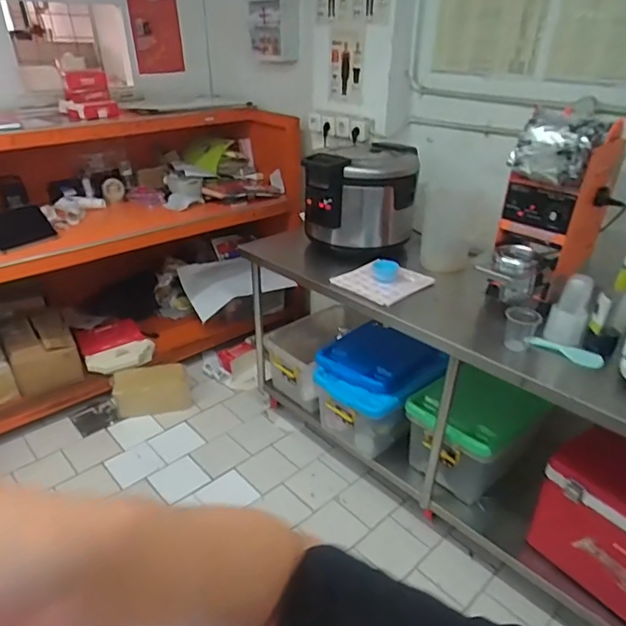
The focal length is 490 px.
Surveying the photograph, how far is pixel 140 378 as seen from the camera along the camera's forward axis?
2339 millimetres

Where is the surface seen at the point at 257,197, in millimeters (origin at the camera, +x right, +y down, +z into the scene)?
(-287, -595, 2593)

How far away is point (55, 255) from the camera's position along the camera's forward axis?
2.18m

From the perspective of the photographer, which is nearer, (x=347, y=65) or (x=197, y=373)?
(x=347, y=65)

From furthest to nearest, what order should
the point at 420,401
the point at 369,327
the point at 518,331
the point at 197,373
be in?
1. the point at 197,373
2. the point at 369,327
3. the point at 420,401
4. the point at 518,331

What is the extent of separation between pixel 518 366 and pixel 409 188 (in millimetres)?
792

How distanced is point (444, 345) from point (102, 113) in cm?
195.7

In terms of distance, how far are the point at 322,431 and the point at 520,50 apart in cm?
157.9

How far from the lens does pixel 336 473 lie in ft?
6.45

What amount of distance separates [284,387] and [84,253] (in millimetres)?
1116

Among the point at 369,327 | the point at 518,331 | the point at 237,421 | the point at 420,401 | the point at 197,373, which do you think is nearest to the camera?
the point at 518,331

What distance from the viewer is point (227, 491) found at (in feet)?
6.42

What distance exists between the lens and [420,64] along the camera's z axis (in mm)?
1975

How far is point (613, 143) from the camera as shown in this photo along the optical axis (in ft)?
4.64

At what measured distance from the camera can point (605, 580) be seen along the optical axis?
1.32m

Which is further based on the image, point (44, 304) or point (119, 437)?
point (44, 304)

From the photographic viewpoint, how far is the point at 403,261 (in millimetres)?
2044

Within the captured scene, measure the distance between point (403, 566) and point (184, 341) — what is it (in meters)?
1.49

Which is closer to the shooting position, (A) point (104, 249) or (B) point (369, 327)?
(B) point (369, 327)

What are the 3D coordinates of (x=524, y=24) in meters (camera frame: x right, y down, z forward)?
(0.685, -0.929, 1.648)

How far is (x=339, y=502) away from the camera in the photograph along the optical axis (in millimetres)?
1882

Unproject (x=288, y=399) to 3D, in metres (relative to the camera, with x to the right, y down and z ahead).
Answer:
(-0.111, 0.406, 2.231)

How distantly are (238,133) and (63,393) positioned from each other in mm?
1659
